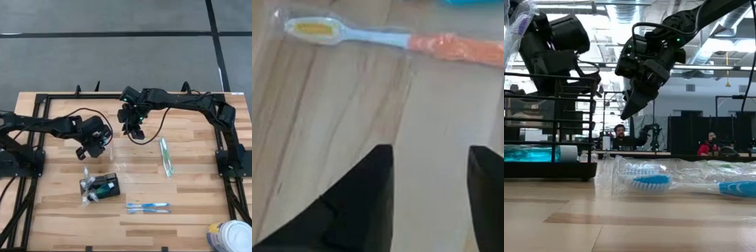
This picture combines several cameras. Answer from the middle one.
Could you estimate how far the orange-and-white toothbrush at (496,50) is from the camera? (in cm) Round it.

21

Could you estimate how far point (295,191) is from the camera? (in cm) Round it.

22

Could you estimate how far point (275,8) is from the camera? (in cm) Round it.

24

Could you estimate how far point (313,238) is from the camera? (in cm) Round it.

6

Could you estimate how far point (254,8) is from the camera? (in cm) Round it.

24

